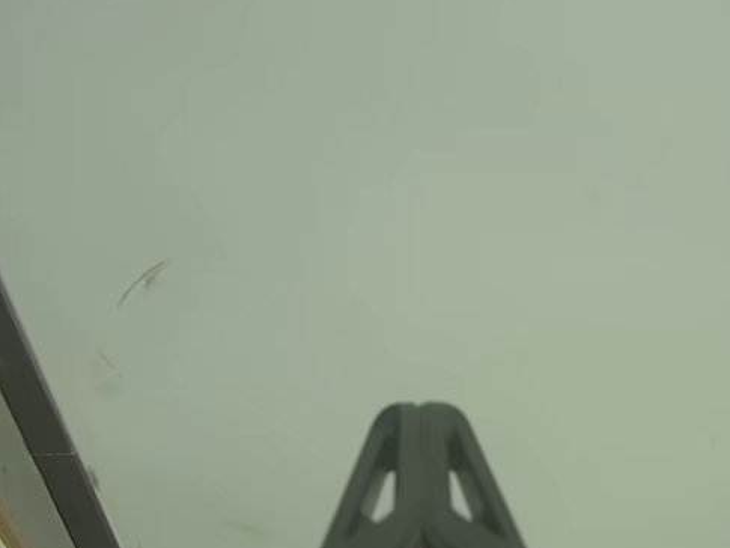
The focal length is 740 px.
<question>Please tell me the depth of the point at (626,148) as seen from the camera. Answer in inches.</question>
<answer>17.7 in</answer>
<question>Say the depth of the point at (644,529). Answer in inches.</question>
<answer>22.5 in</answer>
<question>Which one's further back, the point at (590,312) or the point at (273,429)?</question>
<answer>the point at (273,429)</answer>
